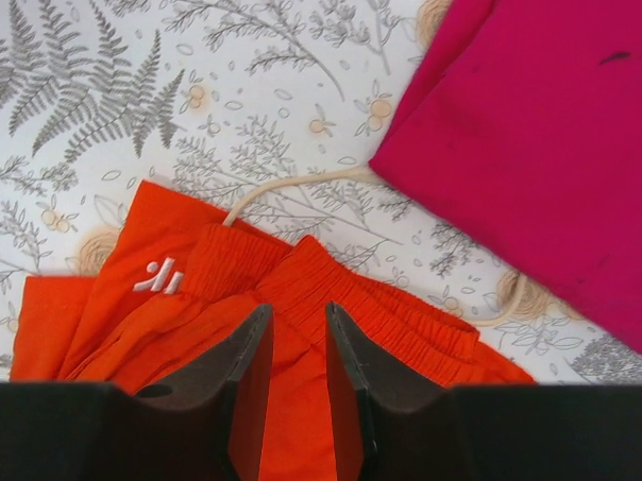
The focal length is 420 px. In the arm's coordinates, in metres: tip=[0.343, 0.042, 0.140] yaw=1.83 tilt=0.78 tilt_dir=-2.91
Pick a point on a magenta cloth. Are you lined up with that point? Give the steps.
Magenta cloth: pixel (512, 138)
Spot straight below the gripper: (295, 277)
Offset right in the image ≈ 0.128 m
Offset up in the image ≈ 0.082 m
Image right, in the arm's axes = (cos(yaw), sin(yaw)) = (cos(1.83), sin(1.83)) = (-0.256, 0.967)
Image up, in the arm's axes = (-sin(yaw), cos(yaw)) = (-0.967, -0.256)
Move = offset right * image right + offset up * image up = 0.128 * (-0.256, 0.967) + 0.082 * (-0.967, -0.256) = (-0.112, 0.103) m
New position = tip + move = (0.343, 0.042) + (-0.112, 0.103) = (0.231, 0.145) m
Length of the move = sqrt((-0.112)^2 + 0.103^2) = 0.152 m
Lined up (within 0.02 m)? 0.152 >= 0.02, so no
